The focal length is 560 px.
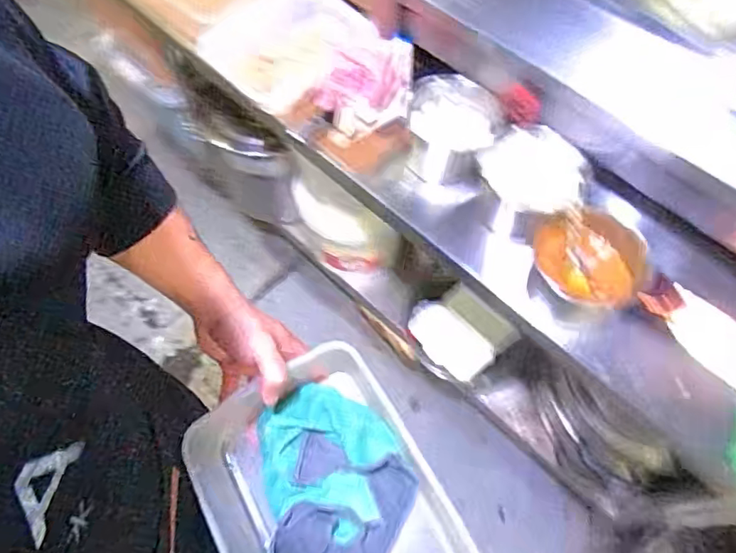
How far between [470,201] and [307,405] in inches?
15.58

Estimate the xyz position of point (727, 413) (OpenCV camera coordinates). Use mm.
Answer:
(422, 160, 662)

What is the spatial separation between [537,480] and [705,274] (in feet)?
2.666

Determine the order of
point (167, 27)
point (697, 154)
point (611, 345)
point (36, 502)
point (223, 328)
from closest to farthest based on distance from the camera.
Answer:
point (36, 502), point (223, 328), point (697, 154), point (611, 345), point (167, 27)

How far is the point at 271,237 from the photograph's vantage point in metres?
1.679

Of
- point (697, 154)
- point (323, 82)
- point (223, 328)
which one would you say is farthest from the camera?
point (323, 82)

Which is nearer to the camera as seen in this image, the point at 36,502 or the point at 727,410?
the point at 36,502

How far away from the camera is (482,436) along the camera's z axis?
4.867 ft

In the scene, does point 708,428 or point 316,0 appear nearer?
point 708,428

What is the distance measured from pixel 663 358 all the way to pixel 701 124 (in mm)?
279

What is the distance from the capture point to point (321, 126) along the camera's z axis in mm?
864

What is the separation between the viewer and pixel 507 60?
0.745m

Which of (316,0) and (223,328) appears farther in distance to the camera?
(316,0)

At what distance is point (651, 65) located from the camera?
631 mm

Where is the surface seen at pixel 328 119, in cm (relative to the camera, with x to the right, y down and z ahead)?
(-6.4, -25.2, 88.0)

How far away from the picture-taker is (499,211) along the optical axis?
78.3 centimetres

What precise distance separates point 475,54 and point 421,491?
613mm

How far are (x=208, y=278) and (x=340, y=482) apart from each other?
0.242 m

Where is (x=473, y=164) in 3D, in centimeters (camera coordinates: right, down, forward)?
(15.1, -16.1, 78.9)

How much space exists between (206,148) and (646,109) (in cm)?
135.7

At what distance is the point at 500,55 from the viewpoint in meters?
0.752

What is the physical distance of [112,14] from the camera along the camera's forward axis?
127.3 centimetres

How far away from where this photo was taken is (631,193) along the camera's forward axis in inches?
30.33
